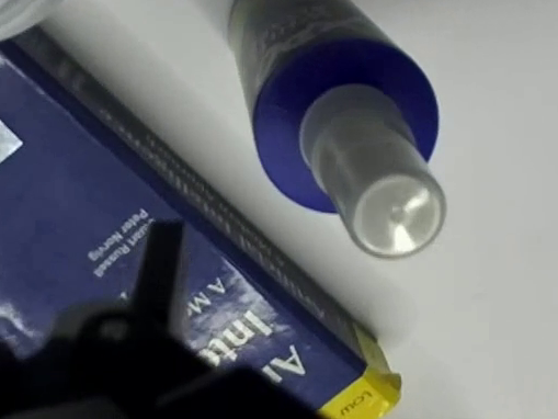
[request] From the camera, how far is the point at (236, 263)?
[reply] 12.4 in
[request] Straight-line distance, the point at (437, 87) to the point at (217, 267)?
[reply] 4.8 in
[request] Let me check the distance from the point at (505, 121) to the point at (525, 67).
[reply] 1.0 in
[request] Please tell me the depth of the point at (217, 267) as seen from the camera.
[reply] 12.4 in
